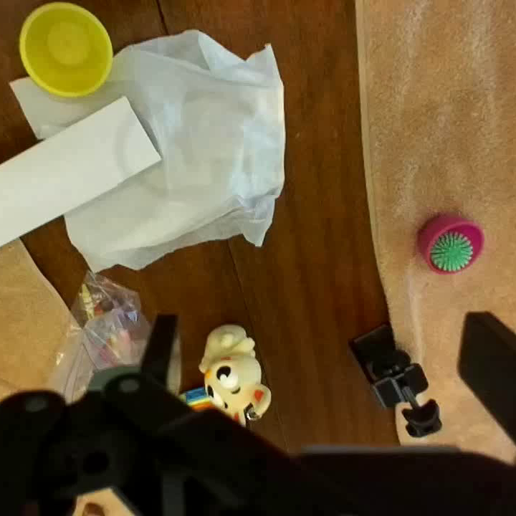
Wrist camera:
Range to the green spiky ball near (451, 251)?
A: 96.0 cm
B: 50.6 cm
B
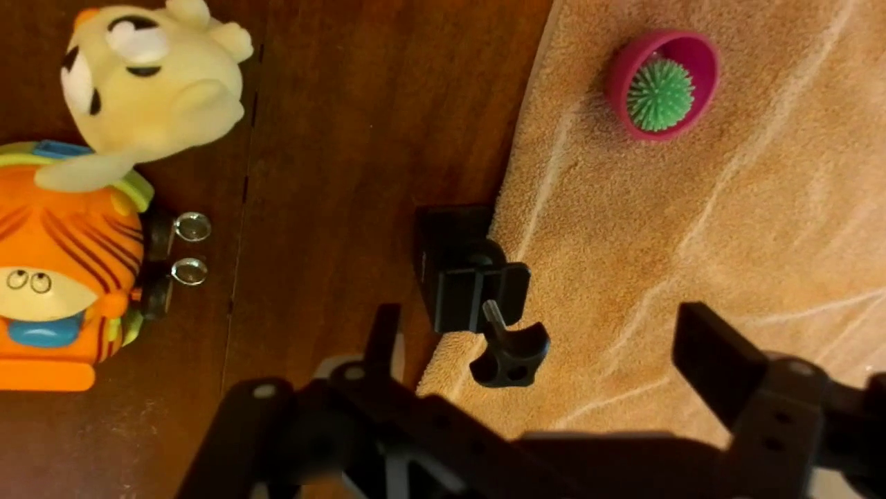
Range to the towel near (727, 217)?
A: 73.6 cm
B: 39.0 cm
B
